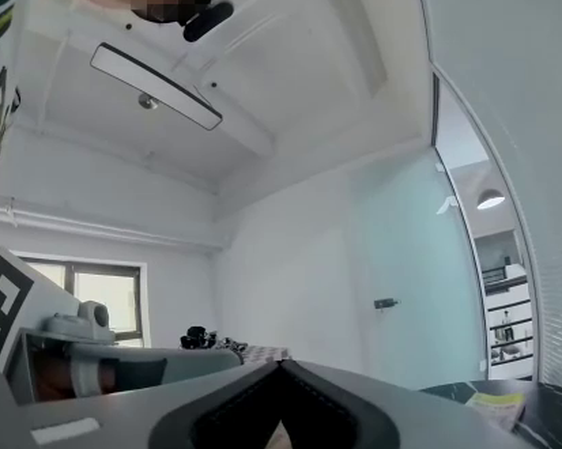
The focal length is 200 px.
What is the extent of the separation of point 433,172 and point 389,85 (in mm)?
1422

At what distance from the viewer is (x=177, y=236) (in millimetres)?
2467

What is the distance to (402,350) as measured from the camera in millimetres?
1399

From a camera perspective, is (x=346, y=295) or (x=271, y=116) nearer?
(x=346, y=295)

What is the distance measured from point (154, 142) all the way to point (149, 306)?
2.172 meters

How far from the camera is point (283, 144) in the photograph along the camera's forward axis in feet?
9.520

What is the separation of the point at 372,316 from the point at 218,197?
284.8 centimetres

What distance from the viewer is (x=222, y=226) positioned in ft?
10.217

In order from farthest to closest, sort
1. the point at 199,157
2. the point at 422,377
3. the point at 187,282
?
1. the point at 199,157
2. the point at 187,282
3. the point at 422,377

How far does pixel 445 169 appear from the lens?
5.384 feet

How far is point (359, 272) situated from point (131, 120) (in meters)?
3.181

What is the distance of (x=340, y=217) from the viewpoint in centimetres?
208.5

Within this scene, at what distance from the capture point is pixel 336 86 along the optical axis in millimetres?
2413

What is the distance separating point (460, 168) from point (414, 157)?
0.553m

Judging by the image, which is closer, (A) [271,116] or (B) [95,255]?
(B) [95,255]

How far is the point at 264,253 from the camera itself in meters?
2.523

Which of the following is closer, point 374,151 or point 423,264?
point 423,264

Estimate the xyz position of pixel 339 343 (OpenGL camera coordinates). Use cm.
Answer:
(57.3, -114.0, -172.1)

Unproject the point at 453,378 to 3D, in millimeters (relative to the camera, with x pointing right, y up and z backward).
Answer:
(1467, -1229, -1087)

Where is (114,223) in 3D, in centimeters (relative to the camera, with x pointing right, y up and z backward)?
(-174.0, 6.4, -183.4)

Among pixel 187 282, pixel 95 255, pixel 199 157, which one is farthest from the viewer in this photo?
pixel 199 157

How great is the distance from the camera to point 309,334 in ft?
6.286

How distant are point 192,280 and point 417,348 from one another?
9.226 ft
